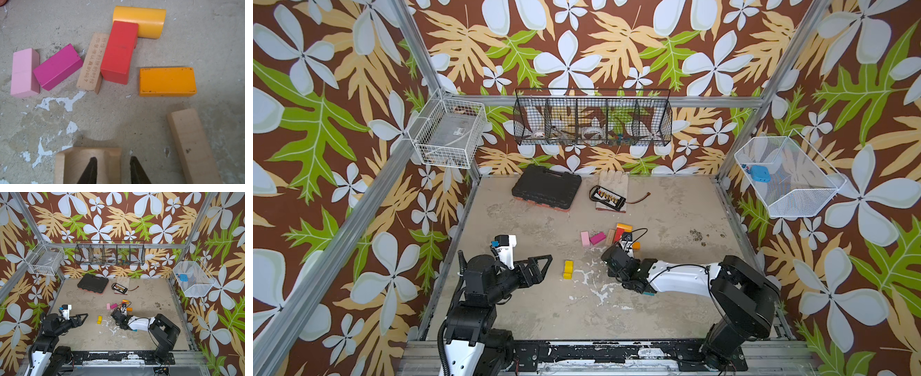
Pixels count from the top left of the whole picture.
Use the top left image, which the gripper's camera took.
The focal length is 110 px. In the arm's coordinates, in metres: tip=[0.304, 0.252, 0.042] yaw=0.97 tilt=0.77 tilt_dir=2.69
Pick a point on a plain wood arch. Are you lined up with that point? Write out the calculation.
Plain wood arch: at (72, 163)
Spot straight below the gripper: (111, 164)
Offset right in the image ≈ -0.039 m
Offset up in the image ≈ -0.002 m
Image right, in the arm's axes = (cos(yaw), sin(yaw)) = (cos(0.97), sin(0.97)) = (0.565, 0.825)
Image up, in the arm's axes = (-sin(yaw), cos(yaw)) = (-0.825, 0.565)
Move = offset right × image right + offset up × image up = -0.039 × (0.565, 0.825) + (-0.002) × (-0.825, 0.565) = (-0.020, -0.033) m
Goal = tip + move = (0.304, 0.252) + (-0.020, -0.033) = (0.284, 0.219) m
Length of the move = √((-0.020)² + (-0.033)²) = 0.039 m
Lined up (within 0.02 m)? 0.039 ≥ 0.02, so no
